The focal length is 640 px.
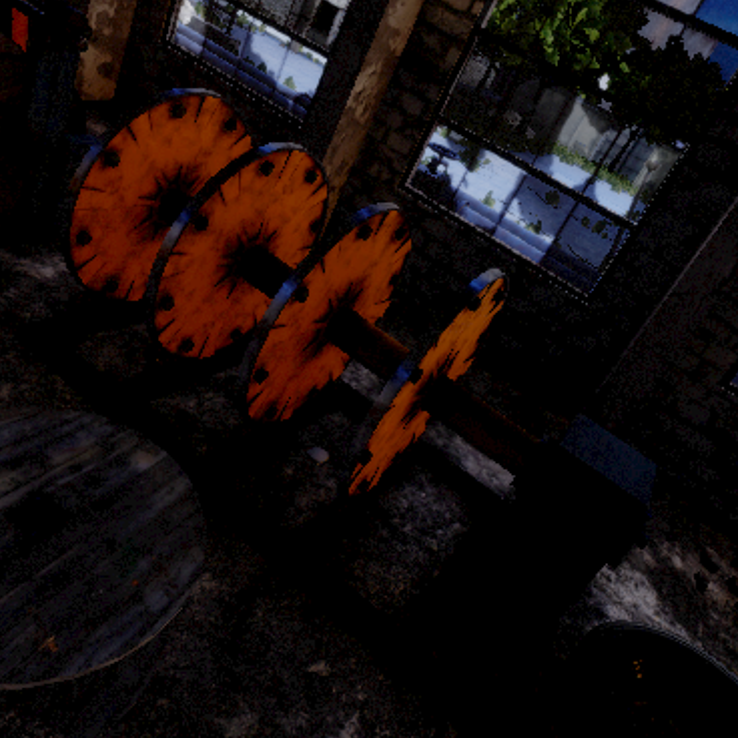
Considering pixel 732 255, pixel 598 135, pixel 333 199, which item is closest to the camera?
pixel 732 255

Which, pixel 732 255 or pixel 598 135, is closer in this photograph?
pixel 732 255

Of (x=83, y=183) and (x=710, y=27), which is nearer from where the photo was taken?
(x=83, y=183)

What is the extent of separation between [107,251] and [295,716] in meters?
3.62

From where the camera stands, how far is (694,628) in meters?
5.98

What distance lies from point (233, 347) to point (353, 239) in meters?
2.16

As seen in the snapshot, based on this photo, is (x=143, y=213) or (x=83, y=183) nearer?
(x=83, y=183)

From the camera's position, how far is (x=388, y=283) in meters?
5.44

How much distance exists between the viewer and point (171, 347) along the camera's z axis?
197 inches

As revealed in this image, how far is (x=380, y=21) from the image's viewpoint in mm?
6988

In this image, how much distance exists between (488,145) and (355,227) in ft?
13.6

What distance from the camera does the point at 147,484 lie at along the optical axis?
11.3 feet

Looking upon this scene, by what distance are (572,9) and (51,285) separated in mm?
31321

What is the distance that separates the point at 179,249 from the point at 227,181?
1.86 ft

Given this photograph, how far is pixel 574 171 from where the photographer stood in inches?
1485

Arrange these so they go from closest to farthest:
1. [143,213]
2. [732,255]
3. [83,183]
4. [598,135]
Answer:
[83,183], [143,213], [732,255], [598,135]

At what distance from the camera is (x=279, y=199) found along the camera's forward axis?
16.3 feet

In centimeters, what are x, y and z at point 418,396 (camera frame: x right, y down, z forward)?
(34, 17, 441)

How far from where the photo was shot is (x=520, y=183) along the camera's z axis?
983 inches

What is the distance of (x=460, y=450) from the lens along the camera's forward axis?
6472mm

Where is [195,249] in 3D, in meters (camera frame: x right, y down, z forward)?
(-1.22, -0.85, 4.48)

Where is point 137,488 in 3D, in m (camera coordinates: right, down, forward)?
(-1.21, 0.61, 3.40)

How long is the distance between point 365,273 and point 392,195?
3844mm
